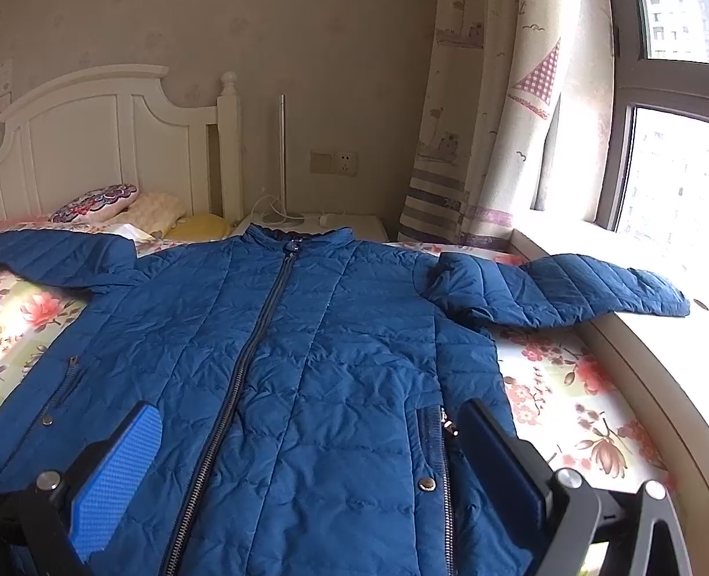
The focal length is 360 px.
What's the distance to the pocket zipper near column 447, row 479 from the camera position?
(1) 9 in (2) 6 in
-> (1) 9 in
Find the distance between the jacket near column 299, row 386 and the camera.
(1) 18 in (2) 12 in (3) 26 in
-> (2) 12 in
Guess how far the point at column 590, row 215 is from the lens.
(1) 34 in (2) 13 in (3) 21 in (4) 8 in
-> (1) 34 in
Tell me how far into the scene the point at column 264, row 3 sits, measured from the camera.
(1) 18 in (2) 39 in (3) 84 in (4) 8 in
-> (2) 39 in
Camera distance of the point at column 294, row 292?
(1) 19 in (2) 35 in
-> (1) 19 in
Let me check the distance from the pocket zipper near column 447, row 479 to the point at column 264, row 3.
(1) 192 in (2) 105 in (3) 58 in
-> (3) 58 in
